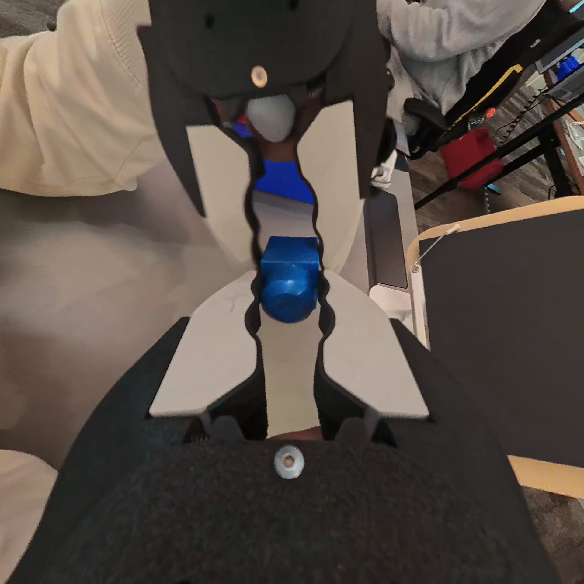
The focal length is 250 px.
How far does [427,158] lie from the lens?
213.8cm

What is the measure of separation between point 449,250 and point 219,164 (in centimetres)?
37.0

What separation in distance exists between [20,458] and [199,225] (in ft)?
1.05

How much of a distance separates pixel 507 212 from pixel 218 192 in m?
0.41

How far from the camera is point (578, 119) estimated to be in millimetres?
1890

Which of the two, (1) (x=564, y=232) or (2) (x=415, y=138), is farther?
(2) (x=415, y=138)

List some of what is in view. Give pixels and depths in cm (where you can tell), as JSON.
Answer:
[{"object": "grey laptop", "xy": [388, 237], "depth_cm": 58.3}, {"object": "red bag", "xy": [467, 161]}, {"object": "block", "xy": [289, 300], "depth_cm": 11.7}]

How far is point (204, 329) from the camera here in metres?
0.09

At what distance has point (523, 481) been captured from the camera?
268 mm

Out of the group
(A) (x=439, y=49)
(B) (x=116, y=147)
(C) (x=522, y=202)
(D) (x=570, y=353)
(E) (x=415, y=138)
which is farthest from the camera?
(C) (x=522, y=202)

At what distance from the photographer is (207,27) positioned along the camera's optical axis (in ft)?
0.29

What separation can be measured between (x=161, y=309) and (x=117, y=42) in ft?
0.86

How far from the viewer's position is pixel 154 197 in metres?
0.37

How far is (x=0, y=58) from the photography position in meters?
0.21

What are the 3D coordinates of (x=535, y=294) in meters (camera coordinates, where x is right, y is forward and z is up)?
(0.301, 0.303, -0.003)

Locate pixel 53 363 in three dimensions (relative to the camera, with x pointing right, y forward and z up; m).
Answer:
(-0.264, 0.272, -0.079)

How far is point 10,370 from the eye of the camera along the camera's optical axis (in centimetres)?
25.6
